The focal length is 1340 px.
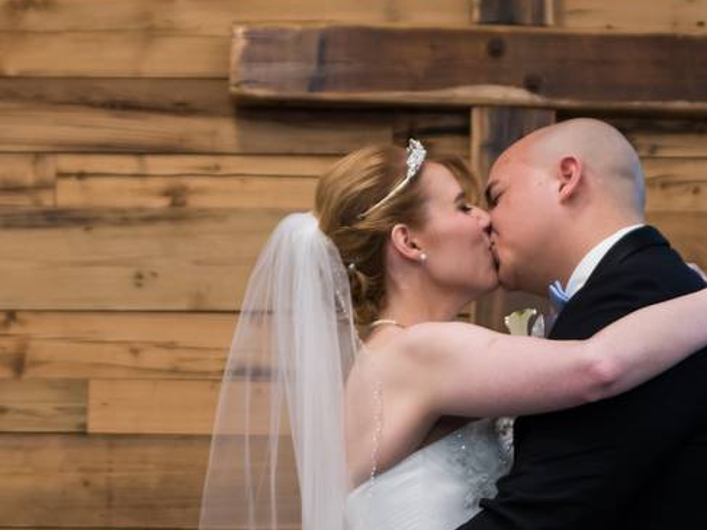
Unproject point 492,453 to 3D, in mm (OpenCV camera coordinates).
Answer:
(251, 341, 2422)

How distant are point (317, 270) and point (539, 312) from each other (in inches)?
23.6

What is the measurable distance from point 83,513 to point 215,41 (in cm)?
116

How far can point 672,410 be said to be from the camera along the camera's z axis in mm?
2099

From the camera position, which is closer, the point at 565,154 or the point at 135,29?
the point at 565,154

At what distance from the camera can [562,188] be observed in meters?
2.38

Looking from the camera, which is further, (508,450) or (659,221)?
(659,221)

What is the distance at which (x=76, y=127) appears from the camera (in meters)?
3.19

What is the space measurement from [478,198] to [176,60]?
37.5 inches

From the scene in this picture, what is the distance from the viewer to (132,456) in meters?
3.09

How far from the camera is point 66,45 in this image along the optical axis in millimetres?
3216

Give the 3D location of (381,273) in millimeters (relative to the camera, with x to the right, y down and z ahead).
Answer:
(52, 17, 2545)

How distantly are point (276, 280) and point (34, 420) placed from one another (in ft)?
3.05

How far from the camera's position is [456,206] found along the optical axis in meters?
2.55

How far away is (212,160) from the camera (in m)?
3.18

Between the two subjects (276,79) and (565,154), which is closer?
(565,154)

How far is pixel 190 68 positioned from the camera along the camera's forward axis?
126 inches

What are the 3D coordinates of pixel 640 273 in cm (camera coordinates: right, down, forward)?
(47, 1, 221)

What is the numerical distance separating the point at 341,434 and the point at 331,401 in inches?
2.4

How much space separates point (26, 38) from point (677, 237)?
162 centimetres

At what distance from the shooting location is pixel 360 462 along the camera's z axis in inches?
92.6
